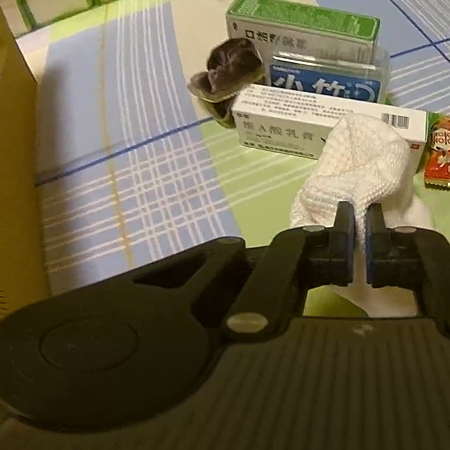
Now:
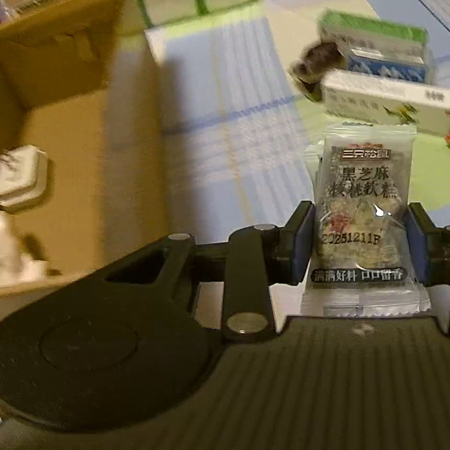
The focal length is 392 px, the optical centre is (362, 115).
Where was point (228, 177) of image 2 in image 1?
[115, 247]
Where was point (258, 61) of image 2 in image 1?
[154, 68]
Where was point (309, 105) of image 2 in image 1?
[220, 133]
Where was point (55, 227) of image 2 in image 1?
out of view
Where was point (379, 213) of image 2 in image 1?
out of view
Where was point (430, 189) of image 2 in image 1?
hidden
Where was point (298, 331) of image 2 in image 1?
on the gripper
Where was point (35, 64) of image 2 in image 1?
out of view
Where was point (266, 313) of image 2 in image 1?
on the gripper
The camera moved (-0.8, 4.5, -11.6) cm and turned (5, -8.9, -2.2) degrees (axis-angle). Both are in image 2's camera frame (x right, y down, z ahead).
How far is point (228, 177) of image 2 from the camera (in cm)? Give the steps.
Same point in image 1: (115, 247)
Lens distortion: too large to triangulate
Depth ≈ 33.4 cm
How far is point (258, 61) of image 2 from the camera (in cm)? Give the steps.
Same point in image 1: (154, 68)
Lens distortion: too large to triangulate
Depth ≈ 45.2 cm
